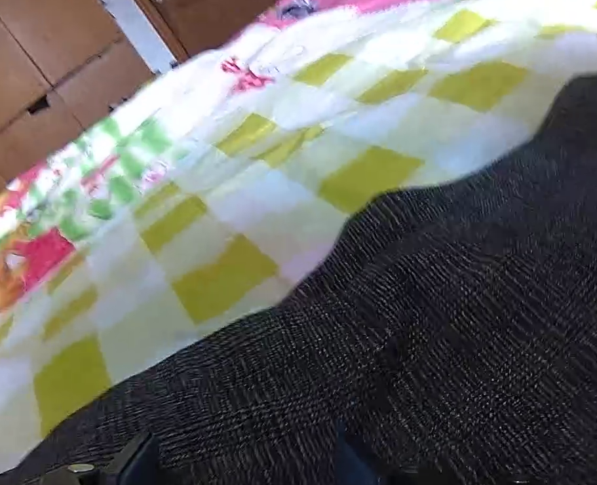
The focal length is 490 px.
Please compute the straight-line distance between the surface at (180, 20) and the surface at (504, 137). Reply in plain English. The distance is about 267.5 cm.
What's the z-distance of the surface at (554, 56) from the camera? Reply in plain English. I'd say 27.7 cm.
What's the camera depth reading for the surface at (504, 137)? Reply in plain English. Estimated at 24.8 cm.
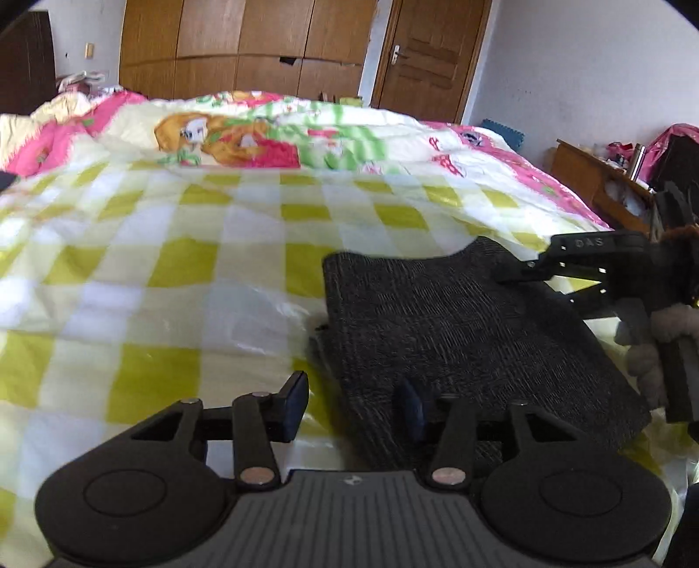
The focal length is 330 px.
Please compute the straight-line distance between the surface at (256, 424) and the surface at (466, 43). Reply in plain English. The distance is about 320.6 cm.
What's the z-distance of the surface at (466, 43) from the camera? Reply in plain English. I'd say 204.1 cm.
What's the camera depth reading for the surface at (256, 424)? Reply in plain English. Estimated at 8.1 cm.
